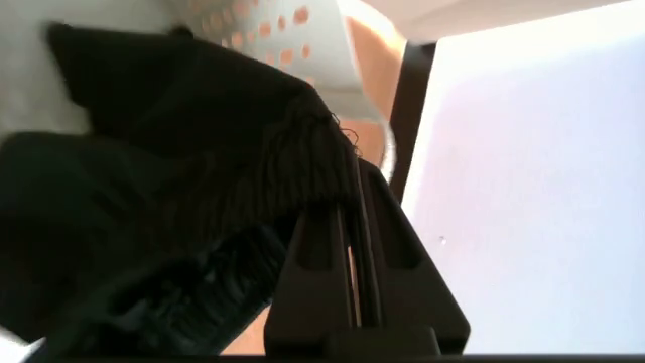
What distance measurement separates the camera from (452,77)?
2.534ft

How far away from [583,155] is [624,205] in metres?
0.096

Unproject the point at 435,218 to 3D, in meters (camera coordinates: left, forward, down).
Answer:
(-0.254, 0.735, 0.074)

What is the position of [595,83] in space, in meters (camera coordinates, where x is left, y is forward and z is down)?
(-0.459, 0.550, -0.171)

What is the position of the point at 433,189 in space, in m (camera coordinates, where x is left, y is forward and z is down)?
(-0.256, 0.754, 0.010)

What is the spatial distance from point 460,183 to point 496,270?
189mm

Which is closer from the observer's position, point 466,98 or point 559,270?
point 559,270

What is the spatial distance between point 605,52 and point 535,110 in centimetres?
12.8

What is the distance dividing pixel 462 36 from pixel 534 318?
0.615 metres

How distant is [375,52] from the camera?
84.0 cm

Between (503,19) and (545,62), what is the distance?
138mm

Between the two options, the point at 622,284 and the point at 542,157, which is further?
the point at 542,157

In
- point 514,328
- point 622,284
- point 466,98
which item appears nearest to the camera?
point 622,284

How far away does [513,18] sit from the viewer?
0.669 meters

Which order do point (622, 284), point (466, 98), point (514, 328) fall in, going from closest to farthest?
point (622, 284)
point (514, 328)
point (466, 98)

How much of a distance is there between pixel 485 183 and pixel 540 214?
0.117 m

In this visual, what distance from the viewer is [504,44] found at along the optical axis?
68.7cm

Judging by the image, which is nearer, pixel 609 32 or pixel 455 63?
pixel 609 32

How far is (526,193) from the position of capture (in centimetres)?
60.1

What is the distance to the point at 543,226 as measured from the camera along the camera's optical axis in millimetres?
569

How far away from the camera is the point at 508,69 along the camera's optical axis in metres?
0.670

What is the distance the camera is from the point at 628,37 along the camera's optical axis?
52.6 cm

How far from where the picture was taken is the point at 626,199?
0.492m
